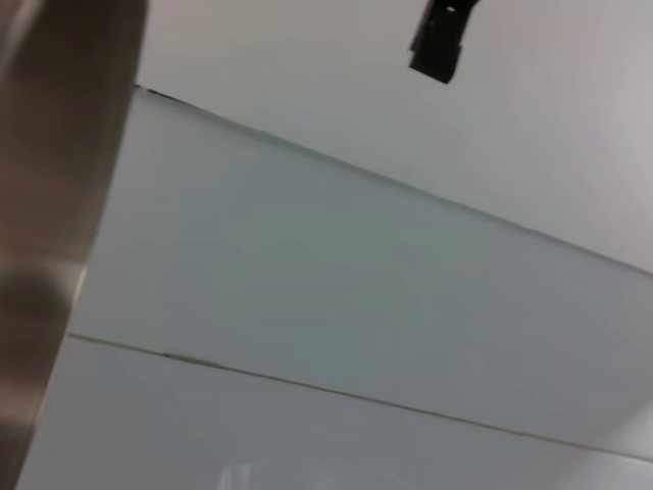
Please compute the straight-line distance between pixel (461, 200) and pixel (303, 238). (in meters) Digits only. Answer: 0.301
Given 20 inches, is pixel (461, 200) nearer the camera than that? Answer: No.
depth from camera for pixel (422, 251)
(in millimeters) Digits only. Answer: 799
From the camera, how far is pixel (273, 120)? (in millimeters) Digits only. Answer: 829
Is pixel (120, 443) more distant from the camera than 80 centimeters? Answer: No.
